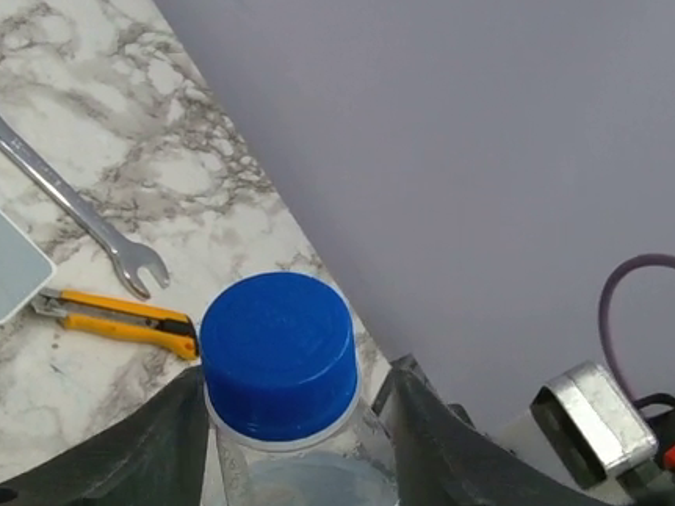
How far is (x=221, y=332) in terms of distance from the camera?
11.7cm

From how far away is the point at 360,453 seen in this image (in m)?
0.15

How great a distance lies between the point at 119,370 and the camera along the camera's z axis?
1.474 feet

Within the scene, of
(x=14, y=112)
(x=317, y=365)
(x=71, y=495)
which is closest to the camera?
(x=71, y=495)

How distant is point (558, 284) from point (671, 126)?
0.20 meters

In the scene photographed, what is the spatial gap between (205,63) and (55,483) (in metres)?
0.75

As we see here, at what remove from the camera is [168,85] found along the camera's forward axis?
0.67m

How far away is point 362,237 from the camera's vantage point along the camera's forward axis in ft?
2.58

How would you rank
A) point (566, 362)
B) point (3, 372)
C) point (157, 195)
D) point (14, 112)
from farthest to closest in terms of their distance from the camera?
1. point (566, 362)
2. point (157, 195)
3. point (14, 112)
4. point (3, 372)

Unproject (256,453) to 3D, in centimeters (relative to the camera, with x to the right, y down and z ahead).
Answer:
(-1.8, 4.3, 13.0)

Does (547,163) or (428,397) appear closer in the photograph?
(428,397)

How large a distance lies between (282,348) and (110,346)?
0.38 metres

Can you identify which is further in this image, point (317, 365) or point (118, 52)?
point (118, 52)

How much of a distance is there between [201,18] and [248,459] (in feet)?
2.35

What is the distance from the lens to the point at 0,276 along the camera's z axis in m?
0.38

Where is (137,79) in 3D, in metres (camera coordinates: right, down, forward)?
(-0.202, -0.174, 0.630)

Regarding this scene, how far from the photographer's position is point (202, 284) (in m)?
0.57

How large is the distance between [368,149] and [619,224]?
29.5cm

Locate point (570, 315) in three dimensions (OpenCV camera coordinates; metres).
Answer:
(0.280, 0.076, 0.735)

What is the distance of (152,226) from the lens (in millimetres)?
550

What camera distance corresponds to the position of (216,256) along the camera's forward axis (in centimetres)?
60.3

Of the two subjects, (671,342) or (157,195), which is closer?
(157,195)

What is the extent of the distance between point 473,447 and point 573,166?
0.64 meters
